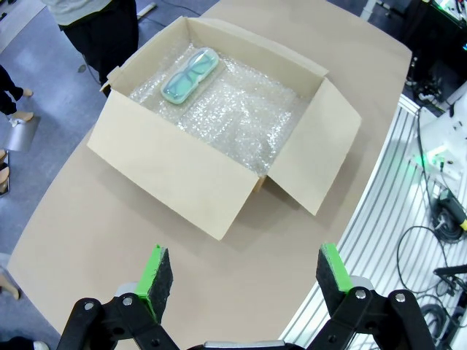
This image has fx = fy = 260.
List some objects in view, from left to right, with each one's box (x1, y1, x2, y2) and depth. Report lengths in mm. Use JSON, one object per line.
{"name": "open cardboard box", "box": [88, 18, 360, 240], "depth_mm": 439}
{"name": "clear bubble wrap", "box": [129, 44, 309, 176], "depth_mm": 557}

